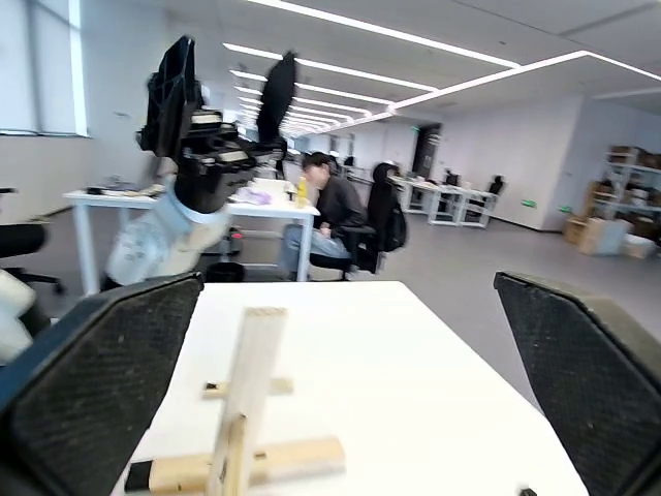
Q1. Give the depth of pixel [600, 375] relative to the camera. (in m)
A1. Approximately 0.059 meters

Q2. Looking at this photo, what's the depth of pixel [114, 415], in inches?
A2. Approximately 2.5 inches

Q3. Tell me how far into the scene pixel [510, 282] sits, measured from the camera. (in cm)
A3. Approximately 8.9 centimeters

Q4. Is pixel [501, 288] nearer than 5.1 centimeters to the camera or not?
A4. No

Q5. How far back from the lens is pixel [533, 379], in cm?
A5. Approximately 8.0 centimeters

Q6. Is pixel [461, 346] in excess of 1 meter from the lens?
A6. No

